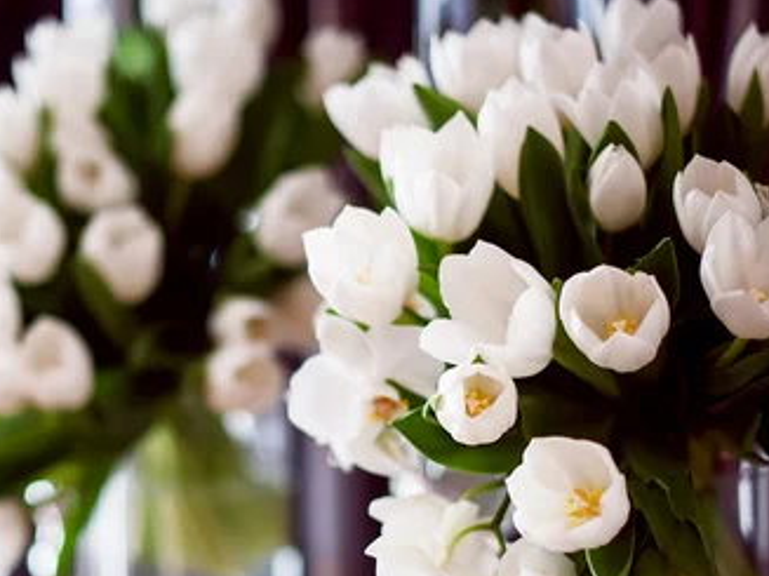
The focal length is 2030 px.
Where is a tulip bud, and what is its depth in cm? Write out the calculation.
Position in the image: (440, 177)
Opposite edges: (410, 128), (471, 233)
Apparent size = √((471 - 410)² + (233 - 128)²) = 121 px
Actual size ≈ 5.6 cm
Distance from the camera = focal length · actual size / apparent size = 2030 · 5.6 / 121 = 94.0 cm
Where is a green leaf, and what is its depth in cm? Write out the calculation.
Position in the image: (546, 205)
Opposite edges: (532, 128), (560, 276)
Apparent size = √((560 - 532)² + (276 - 128)²) = 151 px
Actual size ≈ 7.0 cm
Distance from the camera = focal length · actual size / apparent size = 2030 · 7.0 / 151 = 94.1 cm
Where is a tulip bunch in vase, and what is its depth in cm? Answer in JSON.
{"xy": [107, 360], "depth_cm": 129.5}
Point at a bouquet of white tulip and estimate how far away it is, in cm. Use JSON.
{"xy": [586, 346], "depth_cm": 87.2}
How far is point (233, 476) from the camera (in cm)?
141.1
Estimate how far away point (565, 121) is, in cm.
95.9
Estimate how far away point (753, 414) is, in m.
0.939
